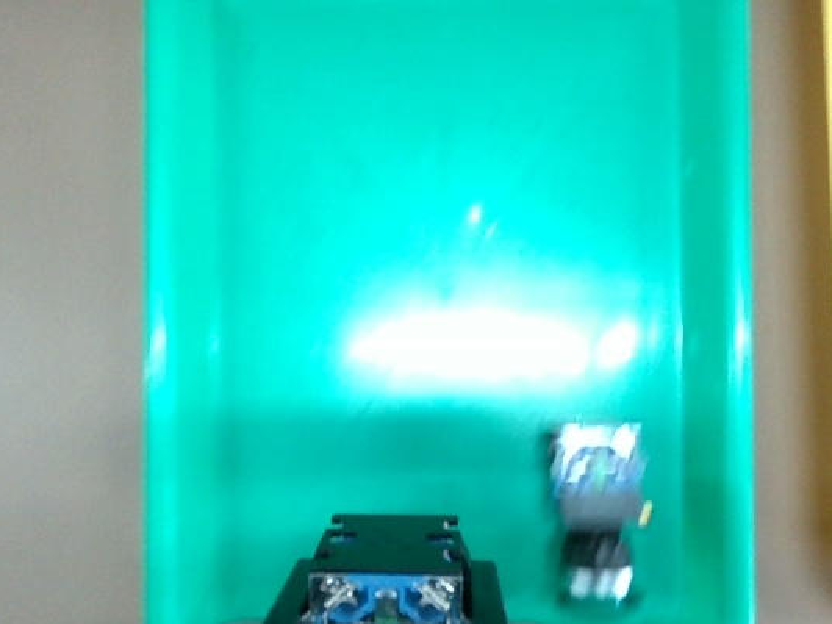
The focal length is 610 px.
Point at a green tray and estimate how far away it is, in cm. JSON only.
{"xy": [446, 225], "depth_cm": 27.6}
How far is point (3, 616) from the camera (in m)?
0.28
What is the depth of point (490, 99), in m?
0.28
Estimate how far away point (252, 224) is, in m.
0.28
